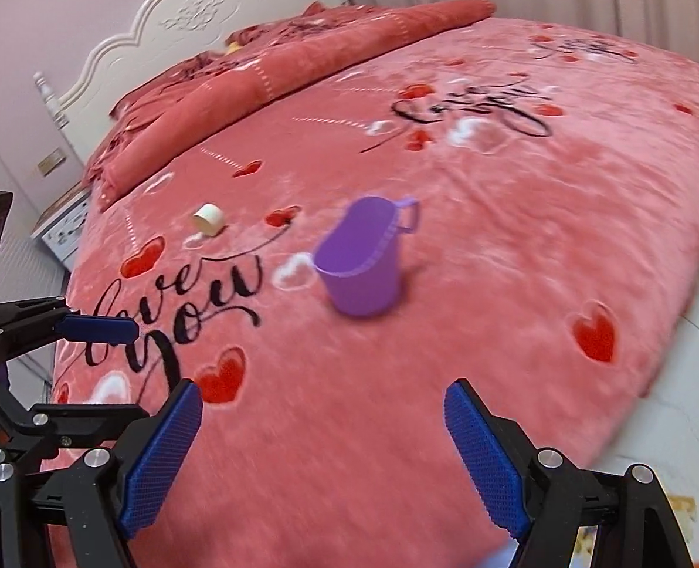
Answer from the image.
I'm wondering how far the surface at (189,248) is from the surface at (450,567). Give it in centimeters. Close to 45.6 centimeters.
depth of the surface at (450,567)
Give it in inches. I'd say 6.5 inches.
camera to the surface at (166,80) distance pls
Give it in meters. That's 1.492 meters.
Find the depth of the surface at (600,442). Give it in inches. Roughly 7.8 inches.
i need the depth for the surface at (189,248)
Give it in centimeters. Around 45.1 centimeters.
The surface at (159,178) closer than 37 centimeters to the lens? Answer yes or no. No.
